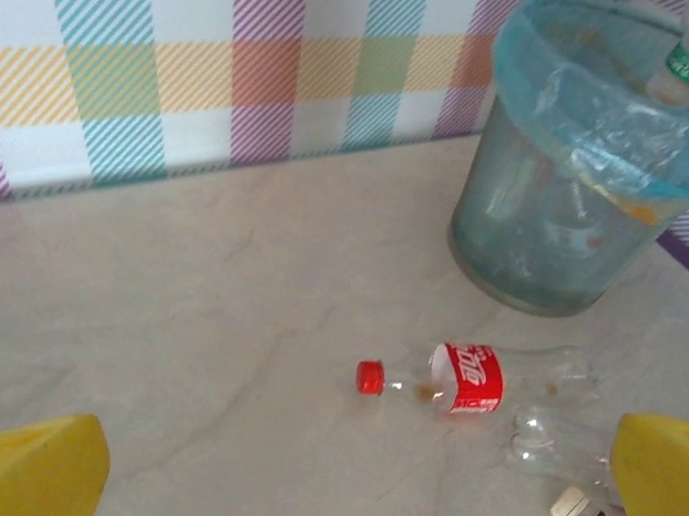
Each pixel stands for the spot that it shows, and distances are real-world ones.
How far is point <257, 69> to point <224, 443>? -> 0.436 m
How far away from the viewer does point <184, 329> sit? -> 0.501 m
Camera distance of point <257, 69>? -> 0.624 m
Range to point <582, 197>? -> 0.485 m
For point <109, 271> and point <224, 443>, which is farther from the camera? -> point <109, 271>
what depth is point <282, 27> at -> 0.598 m
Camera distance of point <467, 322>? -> 0.573 m
